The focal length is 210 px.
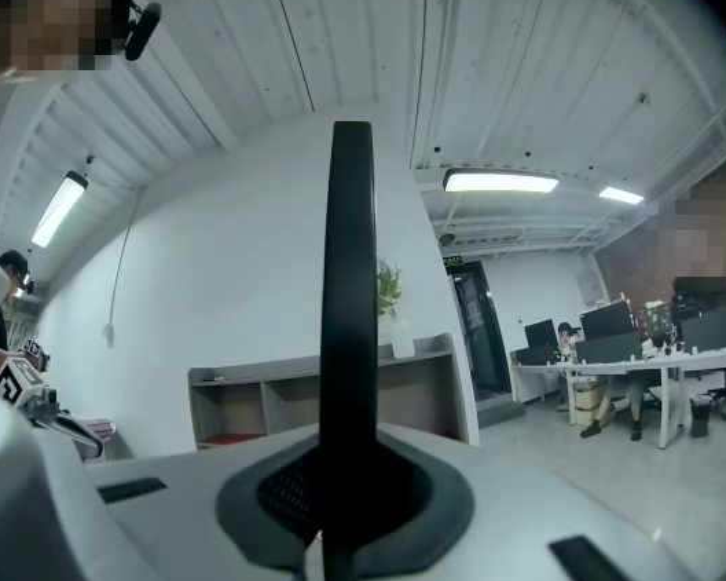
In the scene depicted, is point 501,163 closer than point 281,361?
No

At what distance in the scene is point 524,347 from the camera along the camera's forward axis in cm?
302.1

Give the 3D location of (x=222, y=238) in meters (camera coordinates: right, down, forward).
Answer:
(-0.677, -0.267, 0.880)

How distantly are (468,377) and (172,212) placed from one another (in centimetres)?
179.8

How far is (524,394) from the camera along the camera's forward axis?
2.65 metres

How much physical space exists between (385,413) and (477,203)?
8.809ft

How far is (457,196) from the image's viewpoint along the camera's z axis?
6.866 feet

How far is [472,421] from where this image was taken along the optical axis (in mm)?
581

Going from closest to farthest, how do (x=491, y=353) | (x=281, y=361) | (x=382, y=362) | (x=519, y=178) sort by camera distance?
1. (x=382, y=362)
2. (x=281, y=361)
3. (x=519, y=178)
4. (x=491, y=353)

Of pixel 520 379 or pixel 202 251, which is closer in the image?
pixel 202 251

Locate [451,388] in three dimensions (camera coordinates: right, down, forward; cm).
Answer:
(27.1, 28.9, 55.8)

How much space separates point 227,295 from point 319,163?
794 mm

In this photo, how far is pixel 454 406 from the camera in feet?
1.78

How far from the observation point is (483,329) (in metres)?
3.46

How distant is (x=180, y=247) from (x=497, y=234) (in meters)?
3.97

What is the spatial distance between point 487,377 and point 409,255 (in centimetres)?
360.7

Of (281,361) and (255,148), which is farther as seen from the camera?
(255,148)

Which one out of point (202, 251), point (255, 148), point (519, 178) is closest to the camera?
point (202, 251)

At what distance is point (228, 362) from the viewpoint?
2.251 feet

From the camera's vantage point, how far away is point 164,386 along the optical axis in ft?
2.16

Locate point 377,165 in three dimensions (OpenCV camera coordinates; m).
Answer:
(0.076, -0.616, 0.964)

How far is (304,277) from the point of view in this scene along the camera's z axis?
0.78 meters

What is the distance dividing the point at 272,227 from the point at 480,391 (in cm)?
405.7
